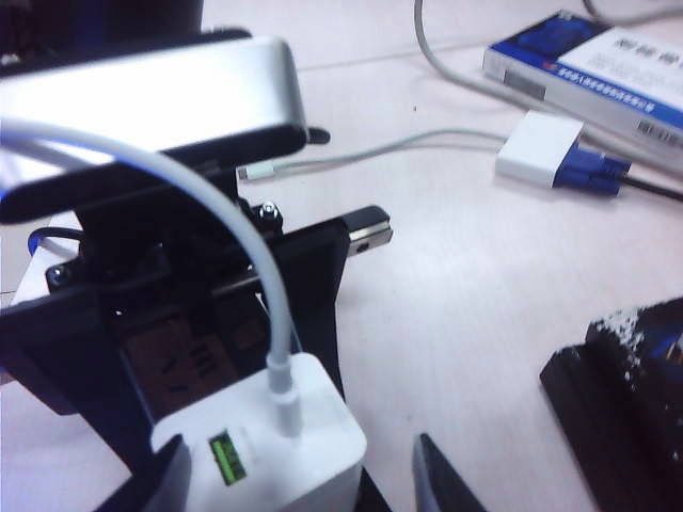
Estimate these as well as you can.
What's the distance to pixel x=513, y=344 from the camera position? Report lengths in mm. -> Approx. 251 mm.
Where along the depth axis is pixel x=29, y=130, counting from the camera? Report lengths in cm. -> Approx. 9.3 cm.
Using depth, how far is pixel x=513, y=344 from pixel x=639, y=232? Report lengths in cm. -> Approx. 11.1 cm.
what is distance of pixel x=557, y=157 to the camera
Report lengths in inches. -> Approx. 12.5 in.
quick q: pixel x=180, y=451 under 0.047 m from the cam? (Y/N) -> N.
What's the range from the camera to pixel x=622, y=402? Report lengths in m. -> Approx. 0.189 m.
